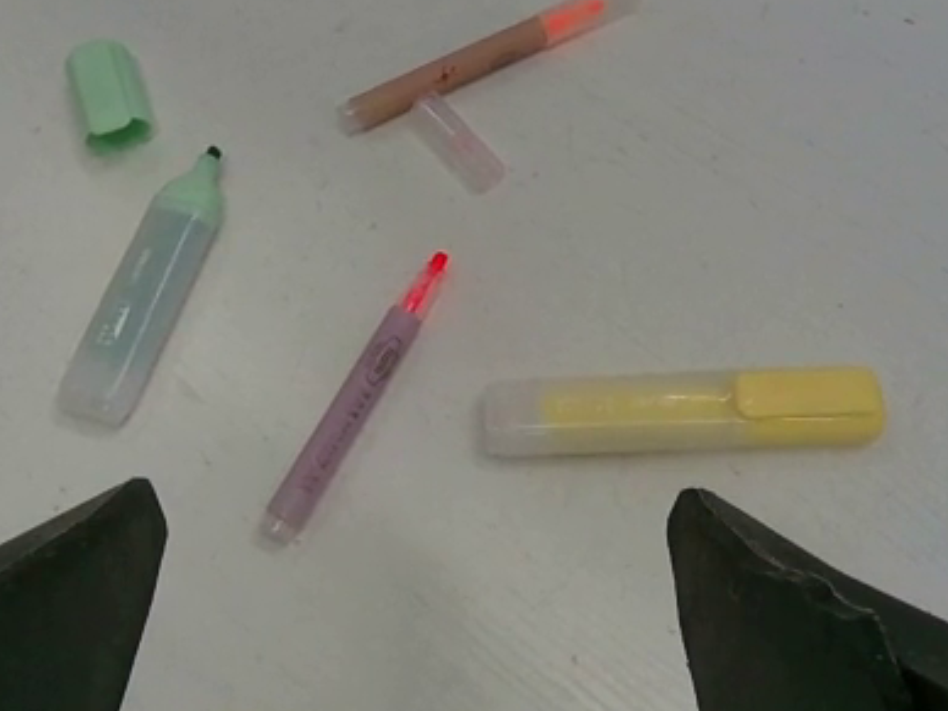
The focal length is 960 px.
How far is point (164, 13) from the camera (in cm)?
36.6
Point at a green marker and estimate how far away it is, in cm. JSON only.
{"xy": [135, 318], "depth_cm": 30.3}
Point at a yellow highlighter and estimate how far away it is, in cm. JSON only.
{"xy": [807, 404], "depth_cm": 27.8}
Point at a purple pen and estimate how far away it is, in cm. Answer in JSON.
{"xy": [313, 470], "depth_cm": 28.3}
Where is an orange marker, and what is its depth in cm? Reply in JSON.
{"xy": [607, 1], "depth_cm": 35.7}
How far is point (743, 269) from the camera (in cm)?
31.3
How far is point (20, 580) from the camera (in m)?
0.104
